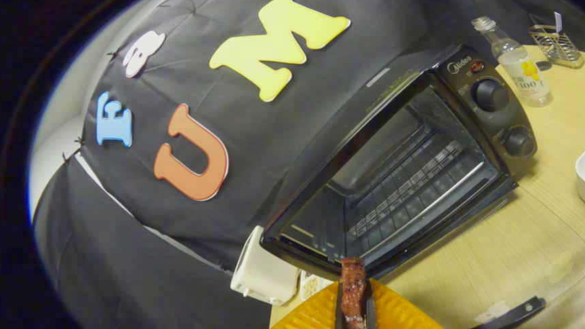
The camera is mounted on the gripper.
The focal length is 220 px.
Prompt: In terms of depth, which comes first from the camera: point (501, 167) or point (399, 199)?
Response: The nearer one is point (501, 167).

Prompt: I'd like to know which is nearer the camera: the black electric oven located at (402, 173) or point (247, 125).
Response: The black electric oven located at (402, 173), I think.

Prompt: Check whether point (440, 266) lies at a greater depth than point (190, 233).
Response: no

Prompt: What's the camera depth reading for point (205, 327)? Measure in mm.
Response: About 524 millimetres.

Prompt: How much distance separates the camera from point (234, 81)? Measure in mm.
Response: Roughly 580 millimetres from the viewpoint.

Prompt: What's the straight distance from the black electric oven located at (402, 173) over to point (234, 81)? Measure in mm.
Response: Best guess: 530 millimetres.

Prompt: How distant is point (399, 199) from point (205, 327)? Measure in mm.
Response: The distance is about 802 millimetres.

